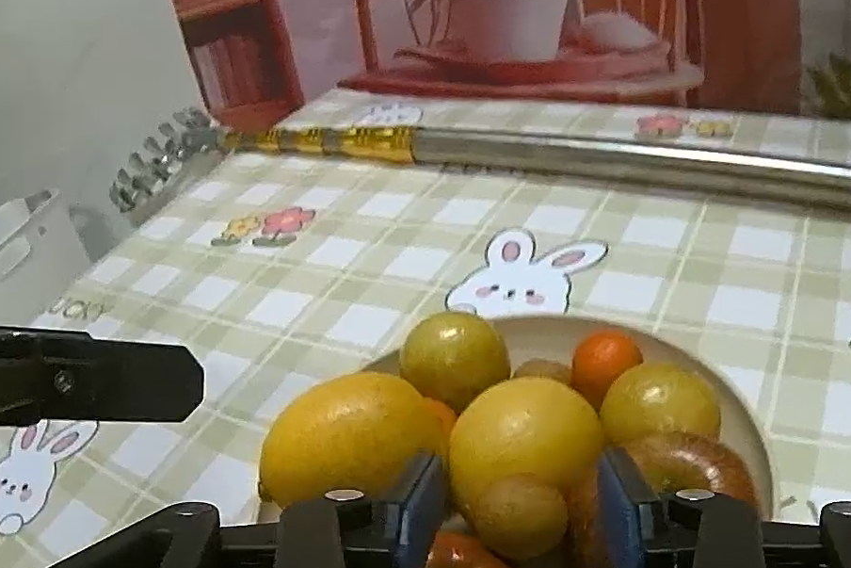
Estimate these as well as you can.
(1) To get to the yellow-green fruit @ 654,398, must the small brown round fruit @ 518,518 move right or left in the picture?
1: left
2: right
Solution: 2
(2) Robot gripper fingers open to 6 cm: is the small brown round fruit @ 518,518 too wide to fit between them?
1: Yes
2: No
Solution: 2
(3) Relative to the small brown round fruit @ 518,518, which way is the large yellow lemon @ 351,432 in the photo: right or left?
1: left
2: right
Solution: 1
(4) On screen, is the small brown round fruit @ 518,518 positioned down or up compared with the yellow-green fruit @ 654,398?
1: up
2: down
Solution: 2
